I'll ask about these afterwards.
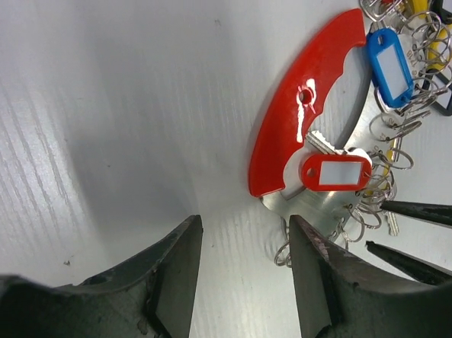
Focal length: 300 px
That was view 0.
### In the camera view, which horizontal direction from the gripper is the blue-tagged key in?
right

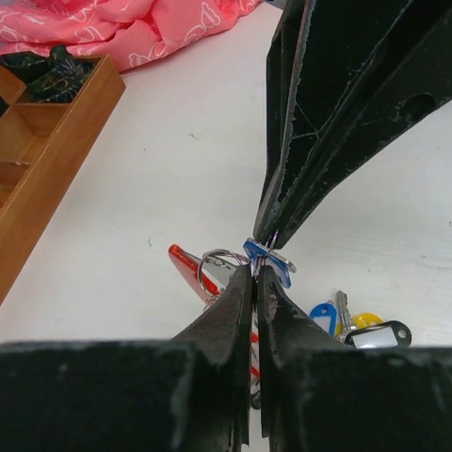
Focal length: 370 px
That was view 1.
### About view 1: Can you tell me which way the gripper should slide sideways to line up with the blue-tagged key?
right

